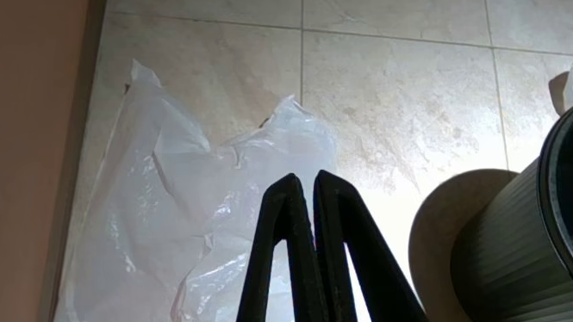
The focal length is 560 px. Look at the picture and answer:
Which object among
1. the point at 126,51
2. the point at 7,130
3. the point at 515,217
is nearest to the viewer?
the point at 7,130

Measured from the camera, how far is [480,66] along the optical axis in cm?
91.5

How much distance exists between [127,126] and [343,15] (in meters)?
0.447

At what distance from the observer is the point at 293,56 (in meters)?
0.864

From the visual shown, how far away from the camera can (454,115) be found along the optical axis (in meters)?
0.866

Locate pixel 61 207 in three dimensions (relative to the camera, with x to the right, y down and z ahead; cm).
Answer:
(-25.2, 5.3, 61.3)

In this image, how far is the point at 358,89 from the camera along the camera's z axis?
0.859 metres

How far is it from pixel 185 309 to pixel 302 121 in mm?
311

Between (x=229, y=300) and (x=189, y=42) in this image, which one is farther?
(x=189, y=42)

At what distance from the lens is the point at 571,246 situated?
497 mm

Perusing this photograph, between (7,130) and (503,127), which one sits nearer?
(7,130)

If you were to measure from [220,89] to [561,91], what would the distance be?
21.05 inches

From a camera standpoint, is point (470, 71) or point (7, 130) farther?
point (470, 71)

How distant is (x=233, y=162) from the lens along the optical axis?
2.009ft

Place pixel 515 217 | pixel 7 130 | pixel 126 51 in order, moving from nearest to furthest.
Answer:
1. pixel 7 130
2. pixel 515 217
3. pixel 126 51

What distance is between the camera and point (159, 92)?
66.5 centimetres

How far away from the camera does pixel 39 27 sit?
0.531 m

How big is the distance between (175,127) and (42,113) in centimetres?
13.6

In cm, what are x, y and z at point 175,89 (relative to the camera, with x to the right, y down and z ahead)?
(-15.9, -9.9, 80.1)

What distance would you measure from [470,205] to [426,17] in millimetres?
323

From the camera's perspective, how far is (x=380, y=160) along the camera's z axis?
811 mm

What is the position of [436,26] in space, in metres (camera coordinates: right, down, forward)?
(0.235, -0.212, 0.937)

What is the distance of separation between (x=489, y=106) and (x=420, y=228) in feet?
0.787
